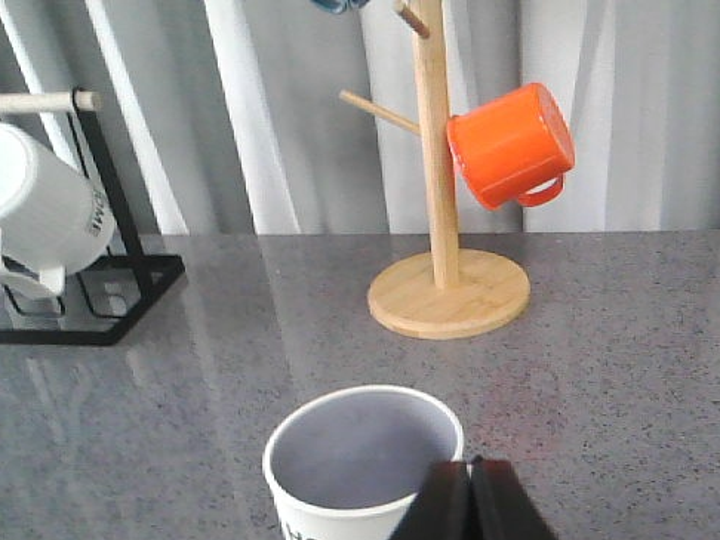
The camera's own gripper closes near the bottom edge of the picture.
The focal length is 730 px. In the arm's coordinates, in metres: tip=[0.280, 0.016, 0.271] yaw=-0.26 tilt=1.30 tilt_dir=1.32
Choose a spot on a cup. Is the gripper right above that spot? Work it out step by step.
Cup: at (511, 144)
Where the gripper would land: below the picture
Gap right in the picture ≈ 0.023 m
Gap up in the picture ≈ 0.405 m
Picture right, in the arm's axes = (cos(yaw), sin(yaw)) = (cos(-0.26), sin(-0.26)) = (0.966, -0.257)
Picture up, in the arm's axes = (-sin(yaw), cos(yaw)) = (0.257, 0.966)
Move = gap right × picture right + gap up × picture up = 0.023 × (0.966, -0.257) + 0.405 × (0.257, 0.966) = (0.126, 0.385) m
Target = tip + move = (0.280, 0.016) + (0.126, 0.385) = (0.406, 0.401) m
Distance to move = √(0.126² + 0.385²) = 0.405 m
Lined up (within 0.02 m)? 0.405 ≥ 0.02, so no
